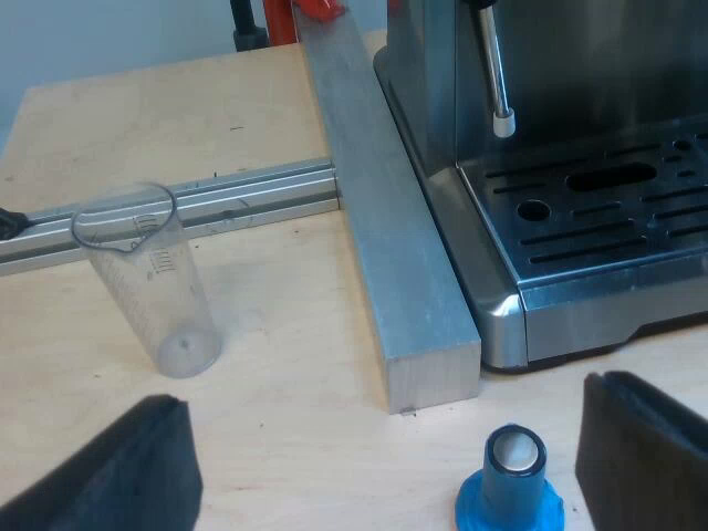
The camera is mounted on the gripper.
Is the surface at <397, 115> in excess of 83 cm from the lens? Answer yes or no.
Answer: No.
How much is the distance from the surface at <392, 208> to the surface at <425, 104>? (Unit: cm) No need to be exact. Answer in a sentence.
Answer: Taking depth into account, the surface at <392, 208> and the surface at <425, 104> are 7 cm apart.
From where the camera is, is the surface at <464, 197> the more distant one compared to the surface at <173, 158>? Answer yes or no.
Answer: No.
how far is it the surface at <173, 158> to the surface at <688, 372>
(Unit: cm) No need to be exact. Answer in a sentence.
Answer: The 3D distance between the surface at <173, 158> and the surface at <688, 372> comes to 43 cm.
Please identify which of the surface at <51, 326> and the surface at <688, 372> is nearest the camera. Answer in a sentence.
Answer: Checking the surface at <51, 326> against the surface at <688, 372>, the one with less depth is the surface at <688, 372>.
Compute the depth of the surface at <392, 208> in camera coordinates. (Unit: cm) No need to be exact. Answer in a sentence.
Answer: The distance from the camera to the surface at <392, 208> comes out to 41 cm.
